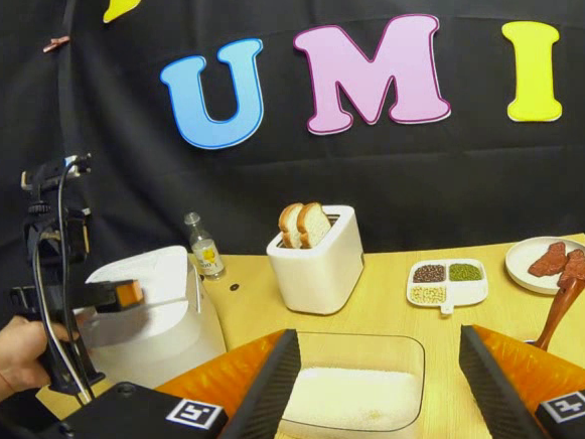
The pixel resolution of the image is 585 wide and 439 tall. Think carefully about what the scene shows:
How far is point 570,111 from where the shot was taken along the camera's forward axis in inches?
22.07

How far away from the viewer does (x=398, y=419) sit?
0.320 metres

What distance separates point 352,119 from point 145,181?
63.1 centimetres

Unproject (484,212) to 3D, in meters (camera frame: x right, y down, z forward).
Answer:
(0.509, -0.012, 0.752)

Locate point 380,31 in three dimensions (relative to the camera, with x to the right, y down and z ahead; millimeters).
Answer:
(184, -512, 633)

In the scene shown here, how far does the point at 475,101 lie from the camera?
639 mm

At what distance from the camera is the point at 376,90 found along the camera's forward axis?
70.0 cm

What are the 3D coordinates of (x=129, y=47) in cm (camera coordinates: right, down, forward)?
(-52.0, -52.6, 72.7)

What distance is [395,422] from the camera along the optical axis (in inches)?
12.49

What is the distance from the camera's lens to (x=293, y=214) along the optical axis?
1.963ft

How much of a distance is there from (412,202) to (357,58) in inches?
17.46

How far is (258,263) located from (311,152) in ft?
1.191

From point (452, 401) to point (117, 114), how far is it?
1059mm

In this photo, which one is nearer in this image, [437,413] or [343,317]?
[437,413]

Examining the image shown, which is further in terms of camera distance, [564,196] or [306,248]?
[564,196]

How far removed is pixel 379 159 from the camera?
0.774m

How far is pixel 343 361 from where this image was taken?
445mm

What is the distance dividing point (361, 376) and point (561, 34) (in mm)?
990

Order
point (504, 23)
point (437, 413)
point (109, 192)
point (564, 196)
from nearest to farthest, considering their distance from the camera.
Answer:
1. point (437, 413)
2. point (504, 23)
3. point (564, 196)
4. point (109, 192)

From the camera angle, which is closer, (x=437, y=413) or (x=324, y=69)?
(x=437, y=413)

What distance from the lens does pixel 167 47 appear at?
74.3 cm

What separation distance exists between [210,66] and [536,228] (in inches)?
41.38

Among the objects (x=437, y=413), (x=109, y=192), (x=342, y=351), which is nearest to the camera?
(x=437, y=413)
